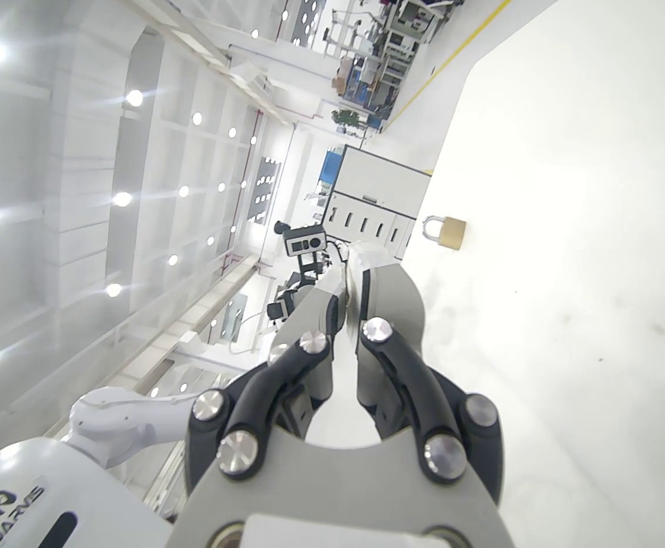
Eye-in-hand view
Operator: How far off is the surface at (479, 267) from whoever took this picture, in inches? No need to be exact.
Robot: Approximately 14in.
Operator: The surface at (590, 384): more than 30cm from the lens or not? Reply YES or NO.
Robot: NO
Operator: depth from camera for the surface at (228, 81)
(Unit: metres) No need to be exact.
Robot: The surface at (228, 81) sits about 5.06m away.
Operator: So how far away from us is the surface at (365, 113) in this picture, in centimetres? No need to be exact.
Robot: The depth is 600cm.
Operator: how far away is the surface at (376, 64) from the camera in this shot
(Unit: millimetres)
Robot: Close to 5519mm.
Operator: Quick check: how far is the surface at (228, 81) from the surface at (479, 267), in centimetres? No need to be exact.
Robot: I get 636cm.
